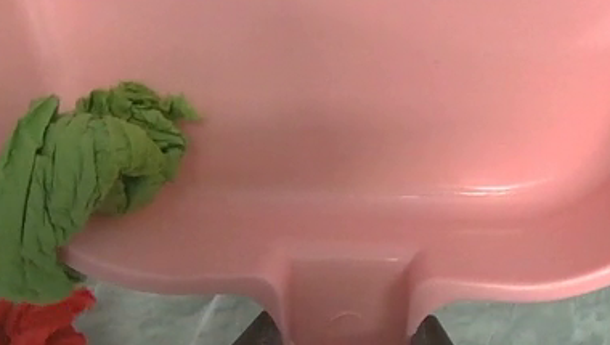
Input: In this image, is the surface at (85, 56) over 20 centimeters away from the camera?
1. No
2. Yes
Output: 1. No
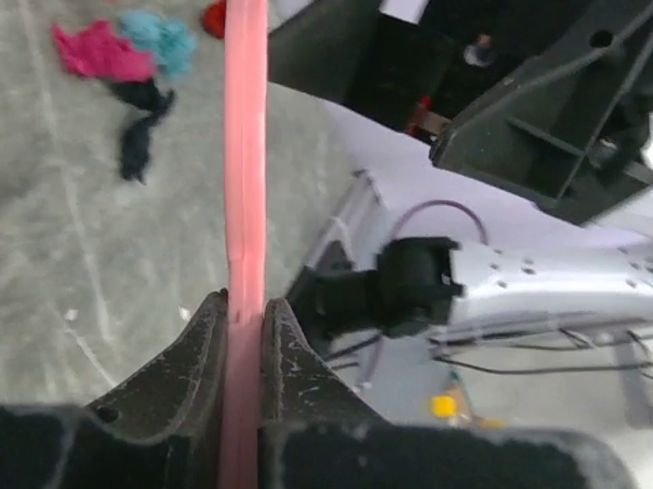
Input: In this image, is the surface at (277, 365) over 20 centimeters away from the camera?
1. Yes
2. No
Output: 2. No
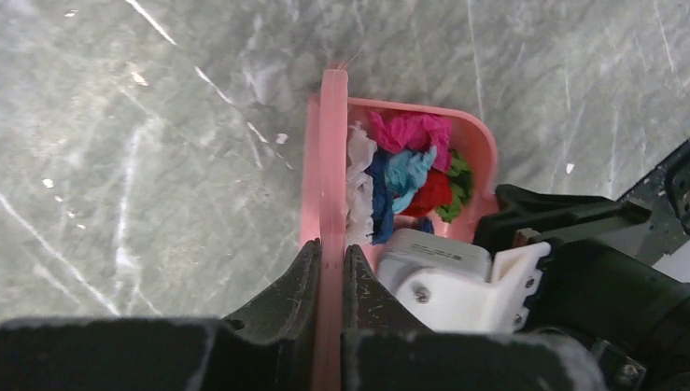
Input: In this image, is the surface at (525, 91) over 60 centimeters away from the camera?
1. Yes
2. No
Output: 2. No
